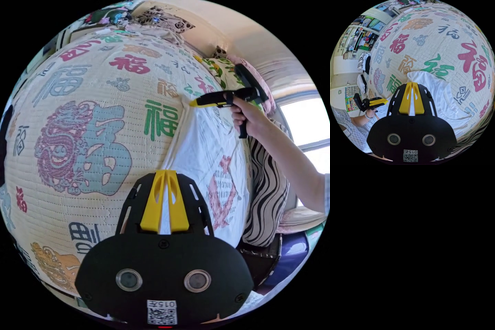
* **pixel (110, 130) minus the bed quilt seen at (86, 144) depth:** 2.2 centimetres
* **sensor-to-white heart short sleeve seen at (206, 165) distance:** 23.3 centimetres
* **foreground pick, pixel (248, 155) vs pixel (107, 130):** pixel (107, 130)
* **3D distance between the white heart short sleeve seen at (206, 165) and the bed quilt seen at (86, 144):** 25.5 centimetres
